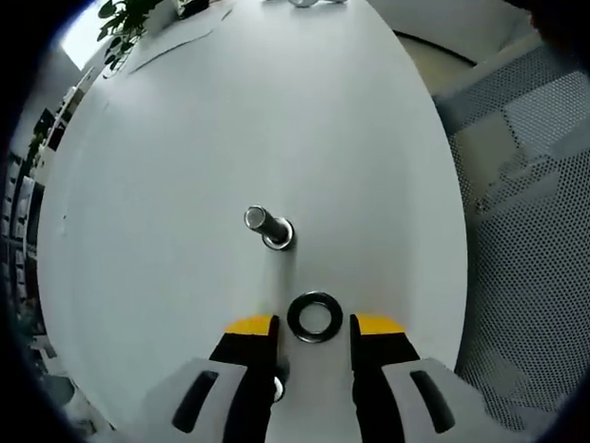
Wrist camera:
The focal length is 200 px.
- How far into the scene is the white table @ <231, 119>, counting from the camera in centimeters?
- 16 cm
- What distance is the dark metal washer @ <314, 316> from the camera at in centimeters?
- 12 cm
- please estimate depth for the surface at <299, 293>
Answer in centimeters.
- 13 cm
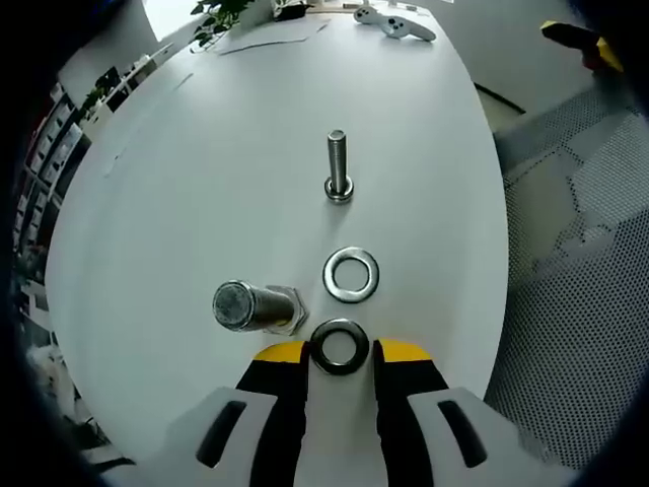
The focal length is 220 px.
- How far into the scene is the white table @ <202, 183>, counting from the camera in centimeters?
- 17 cm
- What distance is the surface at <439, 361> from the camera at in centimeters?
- 12 cm
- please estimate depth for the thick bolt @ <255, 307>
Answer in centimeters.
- 7 cm
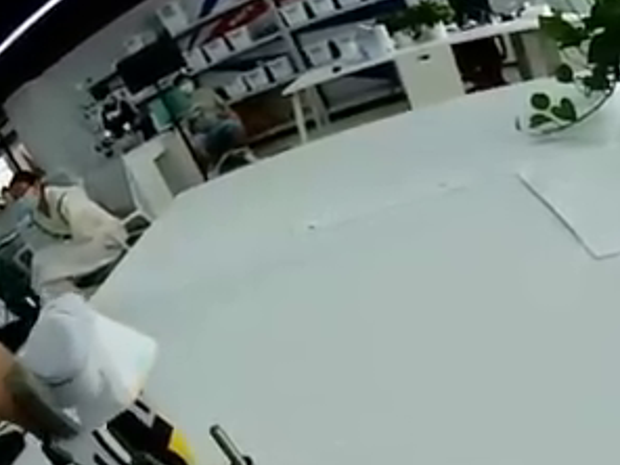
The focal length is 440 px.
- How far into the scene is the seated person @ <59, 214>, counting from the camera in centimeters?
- 226 cm
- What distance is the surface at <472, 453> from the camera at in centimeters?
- 27 cm
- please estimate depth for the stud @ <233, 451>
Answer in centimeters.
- 30 cm
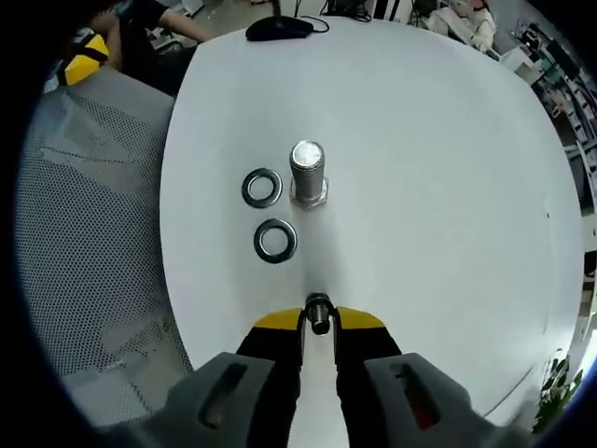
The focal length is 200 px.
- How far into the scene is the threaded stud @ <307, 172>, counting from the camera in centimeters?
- 10 cm
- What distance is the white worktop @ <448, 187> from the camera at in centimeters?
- 17 cm
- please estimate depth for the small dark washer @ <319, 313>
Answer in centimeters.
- 12 cm
